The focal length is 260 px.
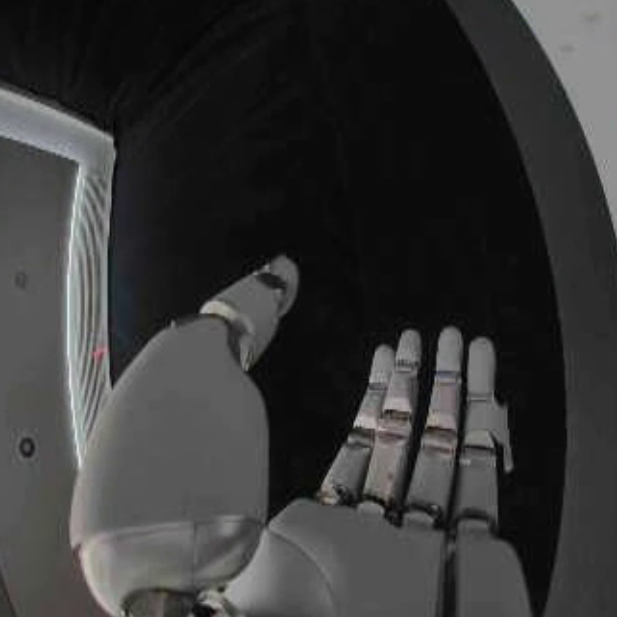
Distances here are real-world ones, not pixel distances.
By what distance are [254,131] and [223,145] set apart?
139 mm

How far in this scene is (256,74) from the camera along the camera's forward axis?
0.868m

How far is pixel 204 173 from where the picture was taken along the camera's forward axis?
92.7 cm

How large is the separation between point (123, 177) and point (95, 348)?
0.797 meters

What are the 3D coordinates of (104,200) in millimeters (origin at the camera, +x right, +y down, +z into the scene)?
(-1228, -569, 1283)

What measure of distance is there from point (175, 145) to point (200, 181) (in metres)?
0.304

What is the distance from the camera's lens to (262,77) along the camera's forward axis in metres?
0.852

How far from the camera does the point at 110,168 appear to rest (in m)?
1.325

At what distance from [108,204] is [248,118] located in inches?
42.76

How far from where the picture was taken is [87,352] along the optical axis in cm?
109.1

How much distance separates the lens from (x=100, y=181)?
1273 mm

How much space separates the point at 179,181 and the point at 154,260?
28.7 centimetres

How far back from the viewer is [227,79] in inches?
36.84

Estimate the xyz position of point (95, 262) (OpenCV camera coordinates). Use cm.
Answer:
(-120.1, -25.1, 119.7)

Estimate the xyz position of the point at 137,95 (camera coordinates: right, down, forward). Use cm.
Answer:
(-103.2, -109.5, 124.4)

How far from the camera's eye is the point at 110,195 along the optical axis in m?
1.313

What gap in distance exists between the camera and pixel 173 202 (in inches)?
39.07
